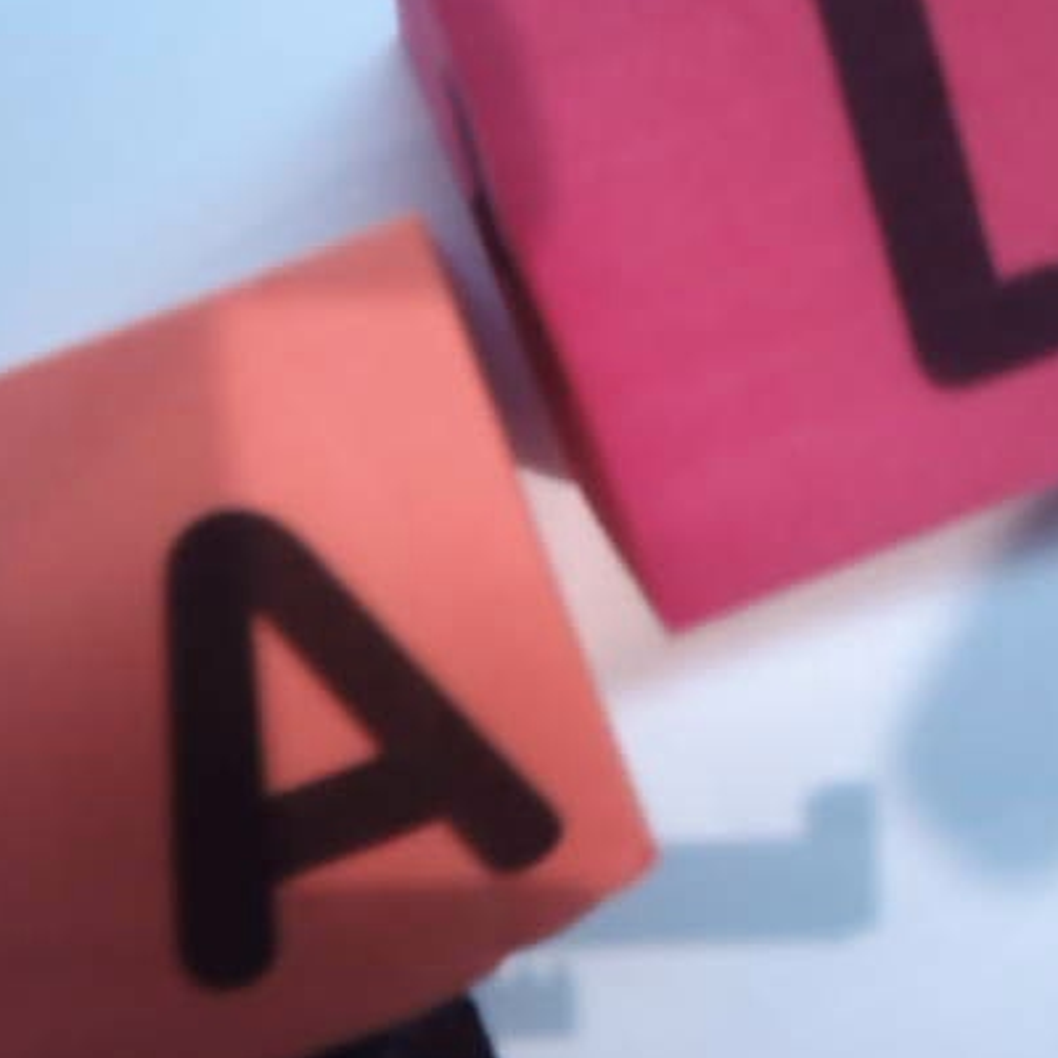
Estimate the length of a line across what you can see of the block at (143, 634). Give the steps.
Physical span ≈ 4.8 cm
Edge pixels: (40, 364), (304, 1053)
Span in the image = √((304 − 40)² + (1053 − 364)²) = 738 px
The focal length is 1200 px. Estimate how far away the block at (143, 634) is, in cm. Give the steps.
Distance = focal length × physical span / span in the image = 1200 × 4.8 / 738 = 7.8 cm
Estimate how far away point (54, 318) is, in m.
0.126
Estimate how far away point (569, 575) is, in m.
0.135
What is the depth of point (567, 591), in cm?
13.5
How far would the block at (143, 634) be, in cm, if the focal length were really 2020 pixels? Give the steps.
Distance = focal length × physical span / span in the image = 2020 × 4.8 / 738 = 13.1 cm
